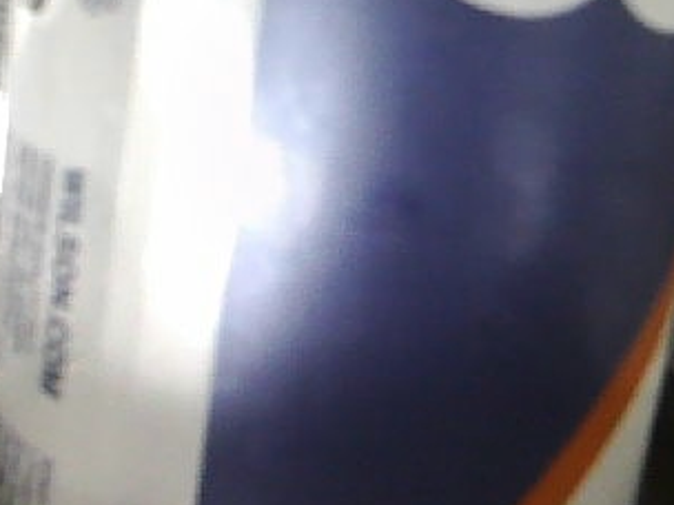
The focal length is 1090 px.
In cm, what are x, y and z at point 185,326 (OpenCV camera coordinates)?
(-1.1, 0.5, 7.8)

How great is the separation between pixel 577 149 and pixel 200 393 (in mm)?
32

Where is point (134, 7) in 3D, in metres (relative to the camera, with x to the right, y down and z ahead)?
(-0.014, -0.017, 0.075)

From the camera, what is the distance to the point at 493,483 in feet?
0.278

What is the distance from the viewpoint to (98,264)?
7.9 cm

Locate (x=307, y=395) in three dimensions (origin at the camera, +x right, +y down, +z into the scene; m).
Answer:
(-0.002, 0.010, 0.079)

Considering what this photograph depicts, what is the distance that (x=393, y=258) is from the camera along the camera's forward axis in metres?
0.077

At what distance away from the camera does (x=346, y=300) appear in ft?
0.254

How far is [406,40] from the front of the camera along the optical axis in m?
0.074

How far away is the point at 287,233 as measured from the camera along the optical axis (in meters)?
0.076

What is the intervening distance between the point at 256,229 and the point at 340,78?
0.040ft

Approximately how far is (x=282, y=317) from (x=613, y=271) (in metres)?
0.026

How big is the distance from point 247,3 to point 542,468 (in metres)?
0.042

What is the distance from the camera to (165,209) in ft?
0.252

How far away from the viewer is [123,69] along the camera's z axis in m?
0.076

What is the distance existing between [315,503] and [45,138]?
3.3 centimetres

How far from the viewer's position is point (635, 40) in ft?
0.262
